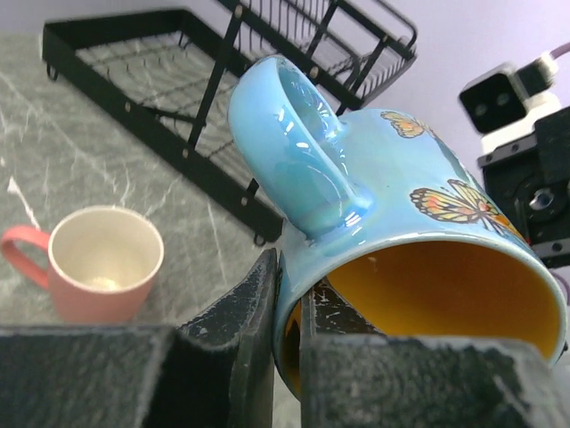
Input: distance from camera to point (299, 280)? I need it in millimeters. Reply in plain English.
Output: 98 mm, roughly.
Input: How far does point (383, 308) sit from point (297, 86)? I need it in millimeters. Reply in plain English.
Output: 95 mm
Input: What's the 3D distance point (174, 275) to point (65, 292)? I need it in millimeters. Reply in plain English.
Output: Just about 151 mm.
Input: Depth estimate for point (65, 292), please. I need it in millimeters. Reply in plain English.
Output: Roughly 292 mm from the viewpoint.
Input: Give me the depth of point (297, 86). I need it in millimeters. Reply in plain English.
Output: Depth: 112 mm.
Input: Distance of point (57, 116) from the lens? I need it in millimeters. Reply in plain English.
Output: Depth: 510 mm.
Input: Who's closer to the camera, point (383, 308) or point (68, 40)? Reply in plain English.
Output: Point (383, 308) is closer to the camera.
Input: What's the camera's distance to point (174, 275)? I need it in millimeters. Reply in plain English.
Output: It's 438 mm away.
